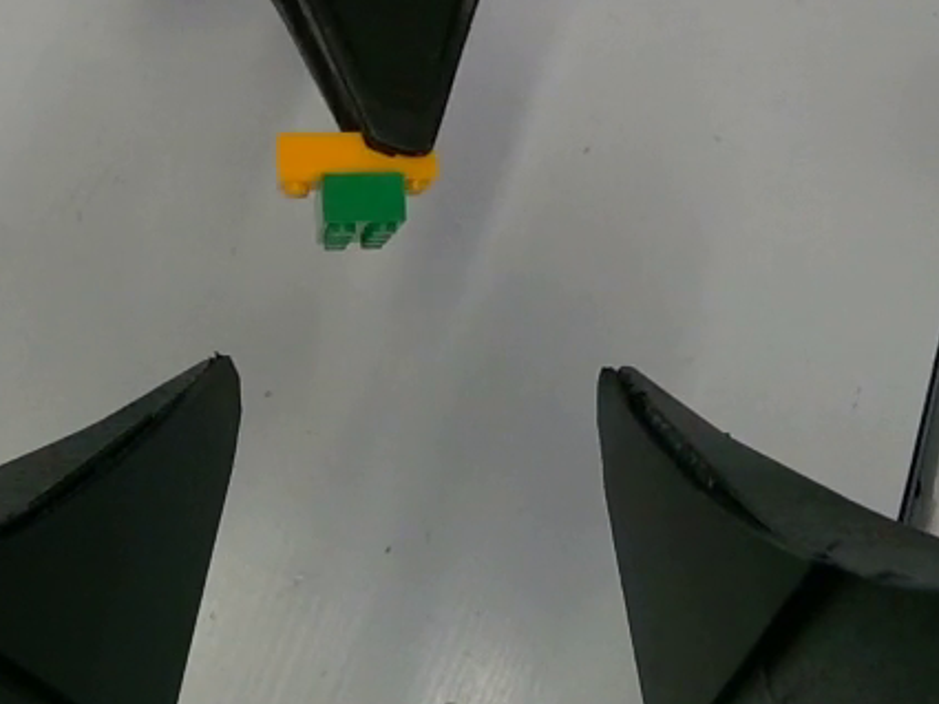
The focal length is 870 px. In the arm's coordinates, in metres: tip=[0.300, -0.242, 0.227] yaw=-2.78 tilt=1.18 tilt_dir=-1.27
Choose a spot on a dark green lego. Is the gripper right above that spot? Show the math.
Dark green lego: at (361, 206)
Where the gripper would land: (361, 472)
Offset right in the image ~ -0.011 m
Offset up in the image ~ 0.035 m
Image right, in the arm's axes = (cos(yaw), sin(yaw)) = (cos(-2.78), sin(-2.78)) = (-0.935, -0.354)
Image up, in the arm's axes = (-sin(yaw), cos(yaw)) = (0.354, -0.935)
Move = offset right * image right + offset up * image up = -0.011 * (-0.935, -0.354) + 0.035 * (0.354, -0.935) = (0.023, -0.029) m
Target = tip + move = (0.300, -0.242) + (0.023, -0.029) = (0.323, -0.271) m
Distance to move = sqrt(0.023**2 + (-0.029)**2) = 0.037 m
Lined up (within 0.02 m)? 0.037 >= 0.02, so no
